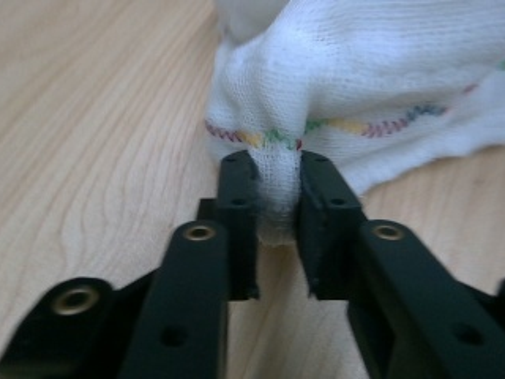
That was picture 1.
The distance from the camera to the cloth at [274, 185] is 9.7 centimeters.
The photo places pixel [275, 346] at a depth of 10.4 centimeters.
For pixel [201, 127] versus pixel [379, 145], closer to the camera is pixel [379, 145].
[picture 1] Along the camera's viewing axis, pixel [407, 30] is 8.7 centimeters out.
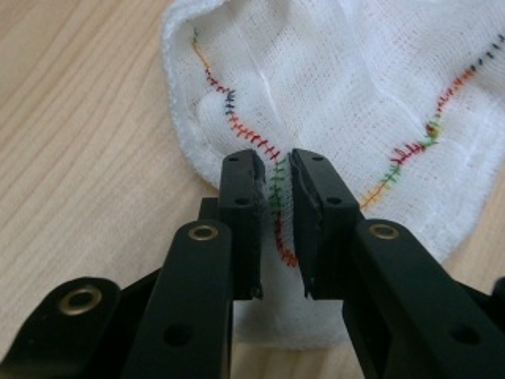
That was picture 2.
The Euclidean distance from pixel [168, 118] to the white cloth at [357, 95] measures 6.5 centimeters.
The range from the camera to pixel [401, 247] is 6.8 centimeters.
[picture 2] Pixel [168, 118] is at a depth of 12.1 centimeters.
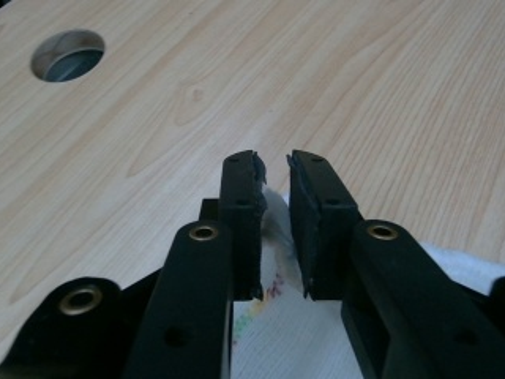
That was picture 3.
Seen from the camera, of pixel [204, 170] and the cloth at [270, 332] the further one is pixel [204, 170].
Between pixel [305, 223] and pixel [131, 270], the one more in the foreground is pixel [305, 223].
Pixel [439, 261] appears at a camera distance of 14.7 centimeters.
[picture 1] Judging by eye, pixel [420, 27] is 8.6 centimeters from the camera.
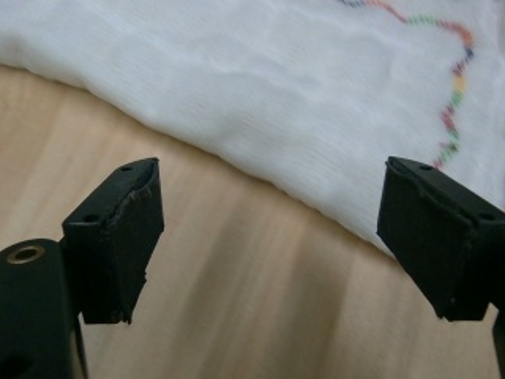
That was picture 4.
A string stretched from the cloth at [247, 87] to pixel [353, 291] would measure 9.9 centimeters.
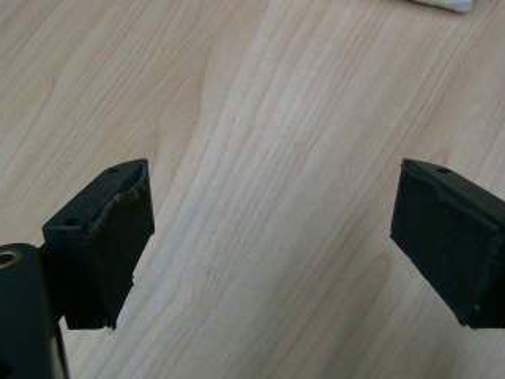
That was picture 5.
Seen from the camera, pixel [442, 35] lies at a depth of 16.1 centimeters.
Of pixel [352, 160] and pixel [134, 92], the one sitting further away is pixel [134, 92].
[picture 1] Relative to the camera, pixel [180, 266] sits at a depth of 6.3 centimeters.
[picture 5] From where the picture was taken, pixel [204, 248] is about 15.3 centimeters away.
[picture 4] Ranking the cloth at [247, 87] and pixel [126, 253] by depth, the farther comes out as the cloth at [247, 87].
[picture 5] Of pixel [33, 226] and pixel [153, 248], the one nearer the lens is pixel [153, 248].
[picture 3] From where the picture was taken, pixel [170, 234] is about 16.0 centimeters away.
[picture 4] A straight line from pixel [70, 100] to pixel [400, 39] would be 16.6 centimeters long.
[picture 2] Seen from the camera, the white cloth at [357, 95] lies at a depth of 11.1 centimeters.
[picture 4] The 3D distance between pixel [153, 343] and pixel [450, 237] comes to 9.5 centimeters.
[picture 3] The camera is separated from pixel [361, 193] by 16.5 centimeters.
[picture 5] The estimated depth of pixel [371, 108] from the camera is 15.7 centimeters.
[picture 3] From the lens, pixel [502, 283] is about 6.1 centimeters away.
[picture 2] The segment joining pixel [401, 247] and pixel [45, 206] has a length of 10.7 centimeters.
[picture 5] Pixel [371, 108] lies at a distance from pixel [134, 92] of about 13.3 centimeters.
